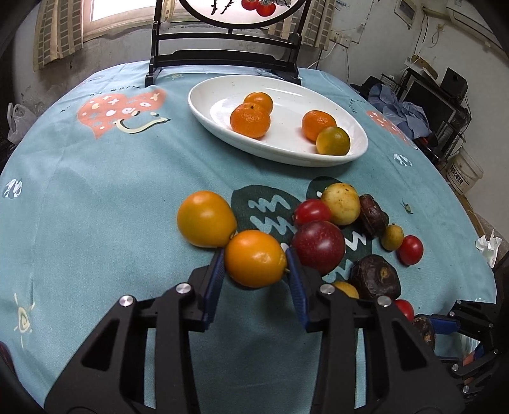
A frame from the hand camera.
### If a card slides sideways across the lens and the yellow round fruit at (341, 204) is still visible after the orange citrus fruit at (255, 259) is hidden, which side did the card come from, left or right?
left

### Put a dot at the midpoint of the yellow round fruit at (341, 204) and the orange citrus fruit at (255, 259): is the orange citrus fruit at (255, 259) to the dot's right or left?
left

